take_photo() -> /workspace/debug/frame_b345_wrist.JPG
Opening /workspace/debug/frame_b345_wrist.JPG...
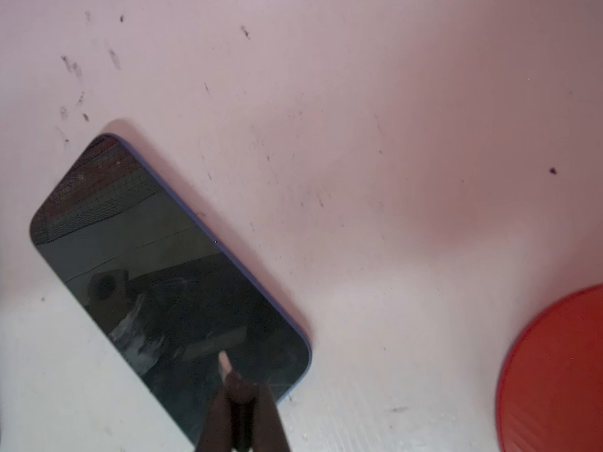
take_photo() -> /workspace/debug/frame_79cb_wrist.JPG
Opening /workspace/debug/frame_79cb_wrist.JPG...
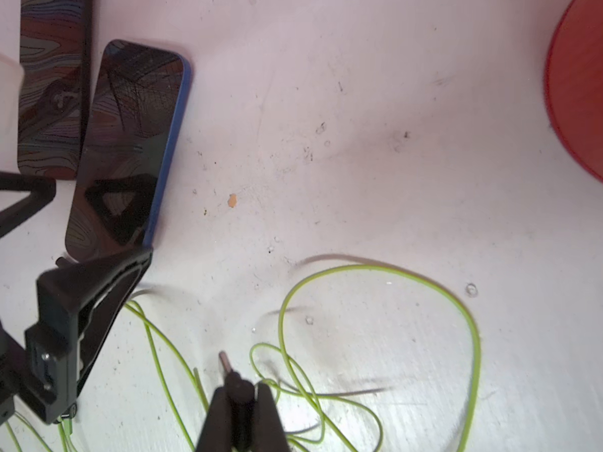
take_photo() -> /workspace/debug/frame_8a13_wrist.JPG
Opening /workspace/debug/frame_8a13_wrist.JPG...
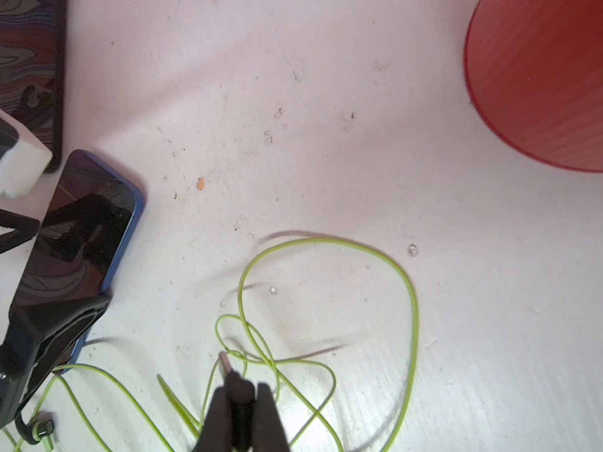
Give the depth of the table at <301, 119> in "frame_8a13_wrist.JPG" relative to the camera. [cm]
20 centimetres
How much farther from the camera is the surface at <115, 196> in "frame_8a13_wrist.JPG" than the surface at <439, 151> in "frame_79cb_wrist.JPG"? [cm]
4 centimetres
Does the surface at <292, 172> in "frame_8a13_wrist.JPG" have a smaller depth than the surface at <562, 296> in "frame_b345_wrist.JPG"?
No
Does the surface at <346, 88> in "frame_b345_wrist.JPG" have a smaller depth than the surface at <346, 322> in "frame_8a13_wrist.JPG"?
Yes
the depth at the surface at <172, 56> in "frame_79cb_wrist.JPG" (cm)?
20 centimetres
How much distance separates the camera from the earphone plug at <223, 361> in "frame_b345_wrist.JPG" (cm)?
16 centimetres
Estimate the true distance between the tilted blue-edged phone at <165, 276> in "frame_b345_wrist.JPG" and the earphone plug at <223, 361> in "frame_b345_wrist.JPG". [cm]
5 centimetres
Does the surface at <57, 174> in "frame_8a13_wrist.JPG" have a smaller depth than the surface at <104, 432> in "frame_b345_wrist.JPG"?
No
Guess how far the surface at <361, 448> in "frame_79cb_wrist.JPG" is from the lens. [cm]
19 centimetres
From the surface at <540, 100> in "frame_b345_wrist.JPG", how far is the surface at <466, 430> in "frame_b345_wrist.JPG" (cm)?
13 centimetres
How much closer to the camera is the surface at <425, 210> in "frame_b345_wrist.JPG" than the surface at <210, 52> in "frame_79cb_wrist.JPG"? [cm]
4 centimetres
